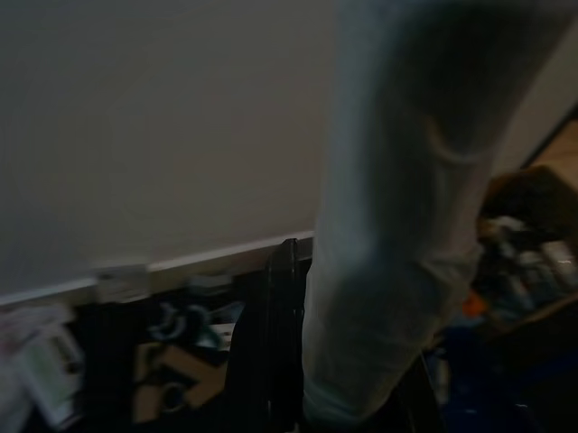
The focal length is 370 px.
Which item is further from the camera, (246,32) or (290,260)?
(246,32)

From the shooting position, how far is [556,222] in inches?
31.84

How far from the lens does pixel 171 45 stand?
0.358 m

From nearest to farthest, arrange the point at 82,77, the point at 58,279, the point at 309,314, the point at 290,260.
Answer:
1. the point at 309,314
2. the point at 290,260
3. the point at 82,77
4. the point at 58,279

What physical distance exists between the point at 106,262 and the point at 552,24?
0.625 metres

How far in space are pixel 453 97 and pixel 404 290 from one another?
0.089ft

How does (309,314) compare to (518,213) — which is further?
(518,213)

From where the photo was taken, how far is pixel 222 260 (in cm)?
66.2

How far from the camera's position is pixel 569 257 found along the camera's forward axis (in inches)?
29.73

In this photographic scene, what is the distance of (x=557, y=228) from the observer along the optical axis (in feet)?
2.654

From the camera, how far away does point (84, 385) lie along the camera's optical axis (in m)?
0.543

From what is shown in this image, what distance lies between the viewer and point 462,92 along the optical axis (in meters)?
0.042

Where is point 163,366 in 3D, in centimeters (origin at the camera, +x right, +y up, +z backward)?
(-19.5, -24.5, -59.4)

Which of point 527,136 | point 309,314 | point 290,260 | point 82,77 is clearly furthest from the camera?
point 527,136

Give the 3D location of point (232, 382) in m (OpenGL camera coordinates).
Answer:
(-0.009, -0.028, -0.062)

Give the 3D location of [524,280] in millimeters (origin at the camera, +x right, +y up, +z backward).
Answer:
(483, -132, -727)

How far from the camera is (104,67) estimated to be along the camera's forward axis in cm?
35.3

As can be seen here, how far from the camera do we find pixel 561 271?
733 mm

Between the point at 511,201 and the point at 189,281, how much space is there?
74.3cm

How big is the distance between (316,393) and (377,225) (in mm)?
31

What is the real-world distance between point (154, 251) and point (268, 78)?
0.335 meters

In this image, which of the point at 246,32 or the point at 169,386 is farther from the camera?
the point at 169,386

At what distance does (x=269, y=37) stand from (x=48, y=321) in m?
0.539
